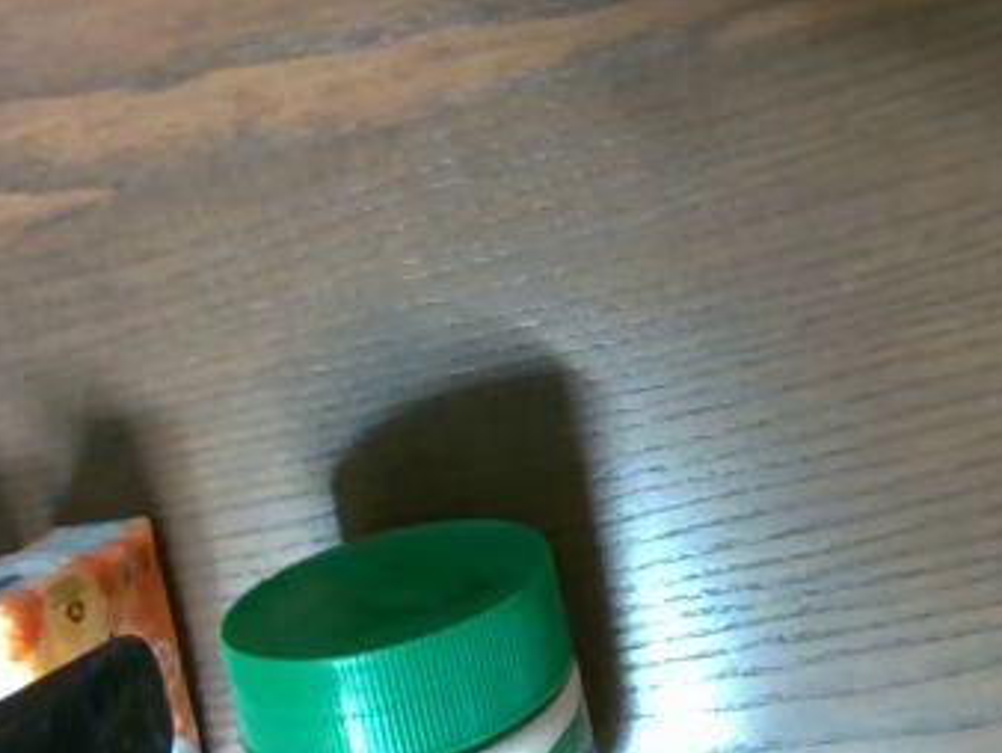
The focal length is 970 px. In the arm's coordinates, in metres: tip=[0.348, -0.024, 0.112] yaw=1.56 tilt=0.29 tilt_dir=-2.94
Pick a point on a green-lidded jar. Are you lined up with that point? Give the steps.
Green-lidded jar: at (398, 650)
Spot straight below the gripper: (668, 438)
Gap right in the image ≈ -0.042 m
Gap up in the image ≈ -0.021 m
Image right, in the arm's axes = (cos(yaw), sin(yaw)) = (cos(1.56), sin(1.56)) = (0.011, 1.000)
Image up, in the arm's axes = (-sin(yaw), cos(yaw)) = (-1.000, 0.011)
Move = gap right · image right + gap up · image up = -0.042 · (0.011, 1.000) + (-0.021) · (-1.000, 0.011) = (0.021, -0.042) m
Target = tip + move = (0.348, -0.024) + (0.021, -0.042) = (0.369, -0.066) m
Length of the move = √(0.021² + (-0.042)²) = 0.047 m
Lined up (within 0.02 m)? 0.047 ≥ 0.02, so no
